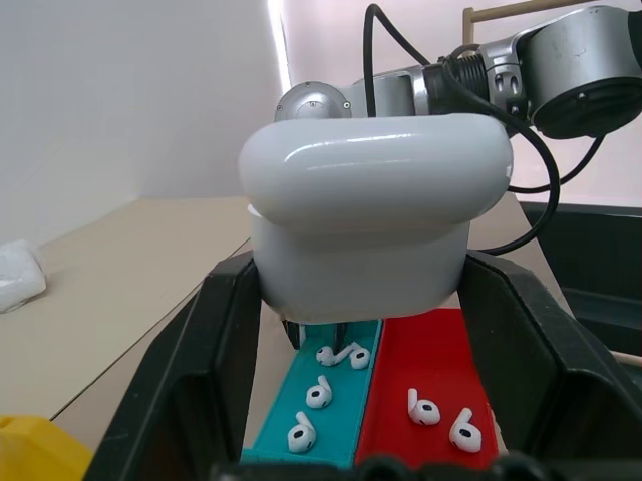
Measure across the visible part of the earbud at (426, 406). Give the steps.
Physical size ≈ 1.8 cm
Edge pixels: (408, 406), (437, 406)
Apparent size = 437 - 408 = 29 px
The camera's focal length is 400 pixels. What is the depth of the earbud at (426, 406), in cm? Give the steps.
Distance = focal length · physical size / apparent size = 400 · 1.8 / 29 = 24.8 cm
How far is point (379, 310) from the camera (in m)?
0.096
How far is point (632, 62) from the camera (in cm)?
22.5
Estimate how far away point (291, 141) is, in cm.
7.1
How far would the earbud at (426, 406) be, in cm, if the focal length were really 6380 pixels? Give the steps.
Distance = focal length · physical size / apparent size = 6380 · 1.8 / 29 = 396.0 cm
